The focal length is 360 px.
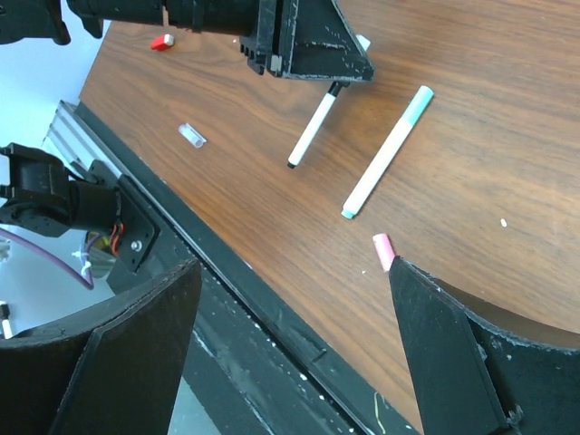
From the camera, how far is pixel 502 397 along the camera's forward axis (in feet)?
0.22

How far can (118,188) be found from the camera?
490mm

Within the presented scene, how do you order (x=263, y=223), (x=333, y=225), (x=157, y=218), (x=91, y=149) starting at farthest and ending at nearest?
(x=91, y=149) > (x=157, y=218) > (x=263, y=223) > (x=333, y=225)

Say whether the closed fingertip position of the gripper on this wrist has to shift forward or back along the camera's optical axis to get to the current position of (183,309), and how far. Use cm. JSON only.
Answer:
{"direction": "back", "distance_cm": 2.4}

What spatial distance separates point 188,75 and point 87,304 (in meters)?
0.35

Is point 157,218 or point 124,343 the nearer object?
point 124,343

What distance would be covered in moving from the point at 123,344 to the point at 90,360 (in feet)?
0.04

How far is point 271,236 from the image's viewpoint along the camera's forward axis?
35.7 cm

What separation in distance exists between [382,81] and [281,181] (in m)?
0.13

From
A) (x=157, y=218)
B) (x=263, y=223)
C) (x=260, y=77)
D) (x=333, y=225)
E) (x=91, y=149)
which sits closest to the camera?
(x=333, y=225)

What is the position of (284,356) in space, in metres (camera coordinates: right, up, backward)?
(-0.012, -0.124, -0.330)

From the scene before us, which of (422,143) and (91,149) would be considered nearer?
(422,143)

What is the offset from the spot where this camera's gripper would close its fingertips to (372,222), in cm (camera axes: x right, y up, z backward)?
(6.5, 1.8, -15.3)

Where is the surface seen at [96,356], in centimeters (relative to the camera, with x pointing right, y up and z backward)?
(-4.1, -2.8, -7.3)

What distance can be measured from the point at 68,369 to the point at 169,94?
1.565ft

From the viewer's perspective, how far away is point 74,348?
6.6 cm

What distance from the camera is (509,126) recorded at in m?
0.26

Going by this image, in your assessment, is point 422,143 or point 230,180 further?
point 230,180

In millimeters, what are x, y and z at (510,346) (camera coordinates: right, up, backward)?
(39, -22, -64)

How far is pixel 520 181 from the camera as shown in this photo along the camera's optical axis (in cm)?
24.7

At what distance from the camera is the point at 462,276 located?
0.852 feet

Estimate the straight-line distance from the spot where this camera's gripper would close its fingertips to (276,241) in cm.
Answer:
20.4

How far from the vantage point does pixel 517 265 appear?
0.24 meters

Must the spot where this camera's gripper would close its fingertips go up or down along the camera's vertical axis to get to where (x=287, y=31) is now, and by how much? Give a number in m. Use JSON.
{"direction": "up", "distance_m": 0.143}

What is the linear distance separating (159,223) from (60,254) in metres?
0.25

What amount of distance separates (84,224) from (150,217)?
81mm

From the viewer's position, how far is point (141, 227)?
0.46 metres
